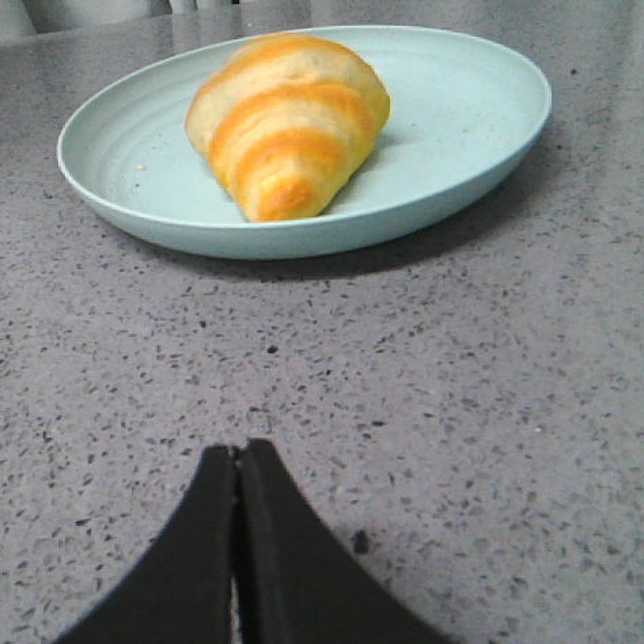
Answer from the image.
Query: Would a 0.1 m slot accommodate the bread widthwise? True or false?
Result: True
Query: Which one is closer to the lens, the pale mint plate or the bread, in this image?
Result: I'd say the bread.
